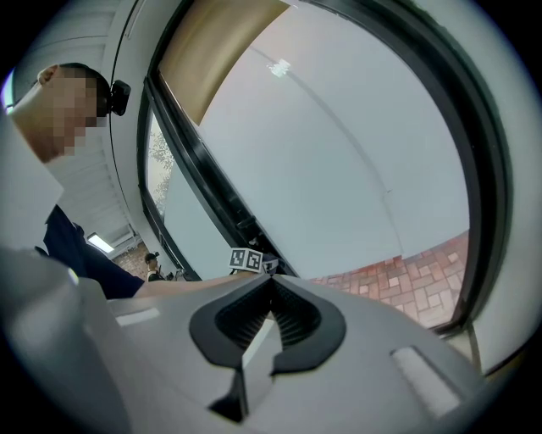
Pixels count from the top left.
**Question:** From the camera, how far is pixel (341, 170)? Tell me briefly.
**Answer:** Somewhere near 284 mm.

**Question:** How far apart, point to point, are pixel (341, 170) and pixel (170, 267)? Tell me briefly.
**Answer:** That's roughly 3091 mm.

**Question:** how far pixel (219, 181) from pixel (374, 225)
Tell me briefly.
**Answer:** About 561 mm, straight-line.

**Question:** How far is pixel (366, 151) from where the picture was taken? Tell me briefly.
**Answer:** Close to 237 mm.

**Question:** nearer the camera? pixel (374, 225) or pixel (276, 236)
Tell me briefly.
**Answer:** Pixel (374, 225), it seems.

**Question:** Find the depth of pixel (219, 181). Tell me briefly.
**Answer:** 503 mm or so.

